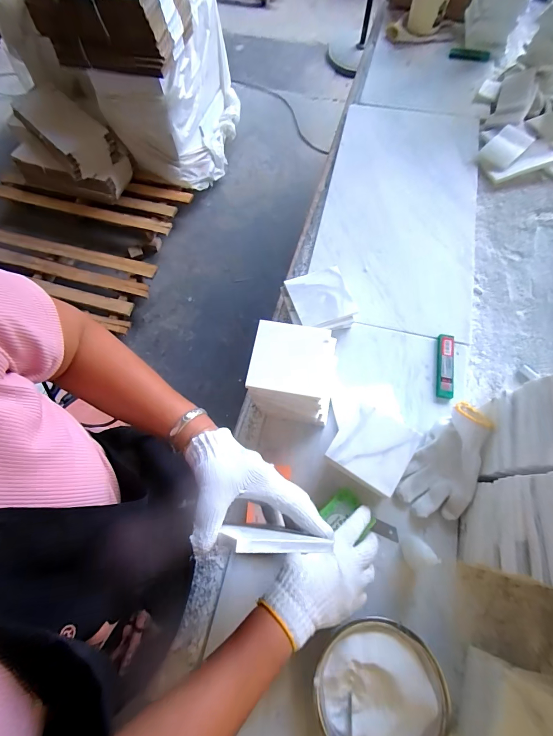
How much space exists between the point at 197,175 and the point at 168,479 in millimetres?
1835

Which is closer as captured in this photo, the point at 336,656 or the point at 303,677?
the point at 336,656

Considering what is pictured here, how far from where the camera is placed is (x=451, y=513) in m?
0.466

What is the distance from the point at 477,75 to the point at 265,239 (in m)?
1.082

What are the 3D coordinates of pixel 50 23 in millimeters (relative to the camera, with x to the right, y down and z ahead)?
(-830, -1254, 1269)

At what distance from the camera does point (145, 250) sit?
1.762 metres

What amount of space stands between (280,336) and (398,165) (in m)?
0.589

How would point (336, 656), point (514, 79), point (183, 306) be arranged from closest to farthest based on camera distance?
point (336, 656), point (514, 79), point (183, 306)

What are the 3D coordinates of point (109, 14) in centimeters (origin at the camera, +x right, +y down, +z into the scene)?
(-55.7, -117.2, 116.2)

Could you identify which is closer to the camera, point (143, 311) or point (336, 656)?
point (336, 656)

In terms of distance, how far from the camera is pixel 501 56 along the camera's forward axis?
2.931 feet

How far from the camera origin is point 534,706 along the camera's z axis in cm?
33.8

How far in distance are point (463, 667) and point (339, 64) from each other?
9.612 feet

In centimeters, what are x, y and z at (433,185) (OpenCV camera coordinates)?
(33.3, -39.0, 74.9)

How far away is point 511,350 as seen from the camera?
1.975 feet

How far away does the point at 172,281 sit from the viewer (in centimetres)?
170.8

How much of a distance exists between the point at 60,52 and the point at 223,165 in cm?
79.7

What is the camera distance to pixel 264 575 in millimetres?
452

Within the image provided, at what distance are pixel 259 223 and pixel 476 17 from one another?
1.169 meters

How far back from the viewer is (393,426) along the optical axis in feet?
1.580

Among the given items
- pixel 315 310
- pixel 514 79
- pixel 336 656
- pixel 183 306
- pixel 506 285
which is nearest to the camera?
pixel 336 656

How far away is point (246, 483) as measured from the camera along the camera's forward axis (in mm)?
327
